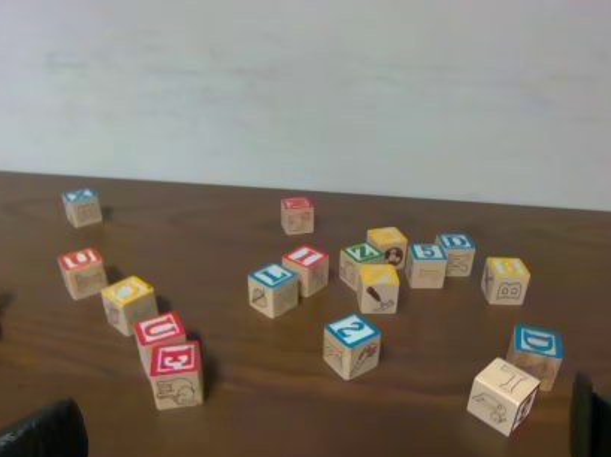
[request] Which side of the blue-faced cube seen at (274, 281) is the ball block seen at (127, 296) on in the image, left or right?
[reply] left
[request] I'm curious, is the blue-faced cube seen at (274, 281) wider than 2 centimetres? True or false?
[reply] true
